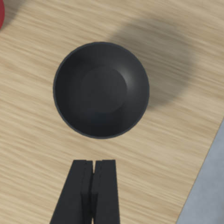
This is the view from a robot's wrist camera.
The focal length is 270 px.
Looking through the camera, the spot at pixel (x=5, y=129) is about 40.4 cm away.
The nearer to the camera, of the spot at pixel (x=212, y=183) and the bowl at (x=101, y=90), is the bowl at (x=101, y=90).
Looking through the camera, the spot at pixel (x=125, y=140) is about 39.1 cm away.
